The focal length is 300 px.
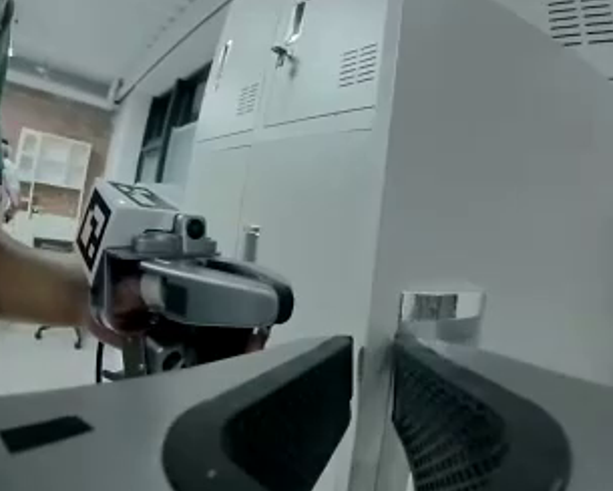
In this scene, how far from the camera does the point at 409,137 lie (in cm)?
10.6

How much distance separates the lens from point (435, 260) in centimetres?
11.3

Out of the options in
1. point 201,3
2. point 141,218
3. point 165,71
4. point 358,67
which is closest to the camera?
point 141,218

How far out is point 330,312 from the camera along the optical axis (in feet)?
1.30

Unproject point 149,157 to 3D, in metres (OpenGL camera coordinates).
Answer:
(-1.968, 1.002, -3.580)

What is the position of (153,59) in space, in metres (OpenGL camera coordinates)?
(-1.705, 1.854, -2.772)

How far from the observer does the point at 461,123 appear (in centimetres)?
10.6

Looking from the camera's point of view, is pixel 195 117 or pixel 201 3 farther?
pixel 195 117

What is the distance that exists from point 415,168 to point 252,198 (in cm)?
44.9

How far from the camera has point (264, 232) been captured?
500mm

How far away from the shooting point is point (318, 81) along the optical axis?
43.0 cm

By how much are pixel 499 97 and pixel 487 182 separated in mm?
40

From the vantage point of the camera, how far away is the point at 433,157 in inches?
4.23

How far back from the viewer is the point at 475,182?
0.11 meters

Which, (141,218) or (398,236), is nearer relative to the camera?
(398,236)

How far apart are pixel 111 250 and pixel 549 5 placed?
45.7 centimetres

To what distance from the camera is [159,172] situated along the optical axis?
3.10 meters

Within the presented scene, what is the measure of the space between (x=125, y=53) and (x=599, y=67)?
432.9 centimetres

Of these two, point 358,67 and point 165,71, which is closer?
point 358,67

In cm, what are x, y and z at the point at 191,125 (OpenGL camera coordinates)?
(-113.1, 109.4, -275.6)

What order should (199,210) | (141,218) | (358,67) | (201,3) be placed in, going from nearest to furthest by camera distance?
(141,218)
(358,67)
(199,210)
(201,3)

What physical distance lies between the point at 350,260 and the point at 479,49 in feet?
0.97
